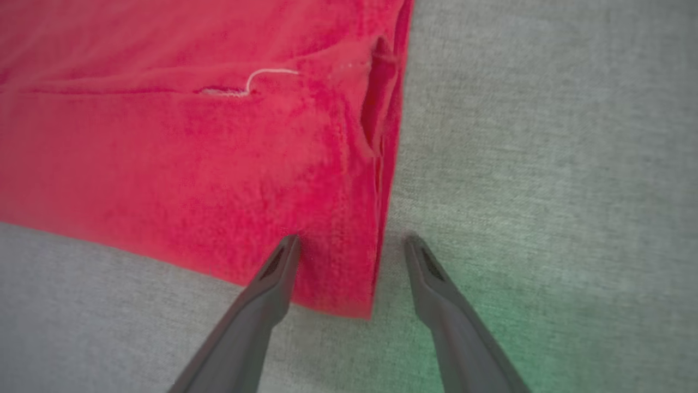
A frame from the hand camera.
**Estimate the camera's range to the point at x=501, y=192.**
9.6 cm

**Which lies at the greater depth: the point at x=96, y=112 or the point at x=540, y=102?**
The point at x=96, y=112

**Farther one, the point at x=212, y=82 or the point at x=512, y=246?**
The point at x=212, y=82

**Can you tell how far the point at x=107, y=113 is from the camera?**
12.6 cm

